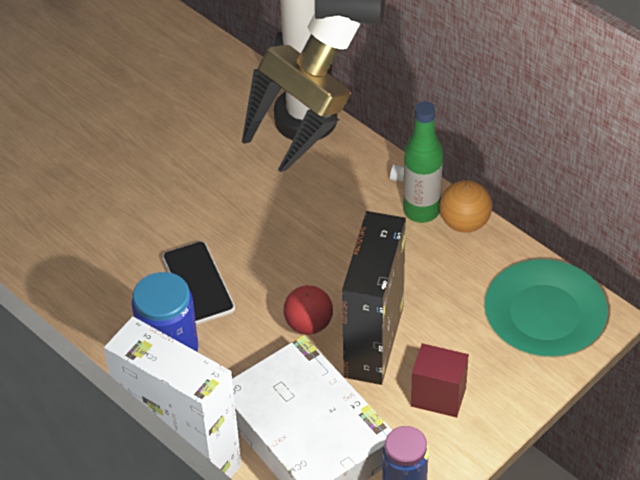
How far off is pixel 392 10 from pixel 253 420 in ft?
2.885

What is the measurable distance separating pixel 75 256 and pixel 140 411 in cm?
82.8

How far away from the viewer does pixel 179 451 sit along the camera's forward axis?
180.0 centimetres

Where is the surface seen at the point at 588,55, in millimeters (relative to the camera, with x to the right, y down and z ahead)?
(418, -287, 2578)

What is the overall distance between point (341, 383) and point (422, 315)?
21.6cm

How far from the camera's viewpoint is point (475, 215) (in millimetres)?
2584

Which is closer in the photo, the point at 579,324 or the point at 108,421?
the point at 108,421

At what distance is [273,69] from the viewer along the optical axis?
7.468 feet

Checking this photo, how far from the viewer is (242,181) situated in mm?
2717

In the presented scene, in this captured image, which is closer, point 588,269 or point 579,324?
point 579,324

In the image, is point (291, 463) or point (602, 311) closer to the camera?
point (291, 463)

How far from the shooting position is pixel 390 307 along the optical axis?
2388 mm

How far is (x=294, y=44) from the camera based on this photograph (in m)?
2.623

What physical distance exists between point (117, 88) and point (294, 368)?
2.343 ft

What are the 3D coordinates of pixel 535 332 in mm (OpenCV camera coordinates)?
(325, 140, 2502)

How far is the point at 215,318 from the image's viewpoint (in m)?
2.537

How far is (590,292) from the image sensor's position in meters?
2.537
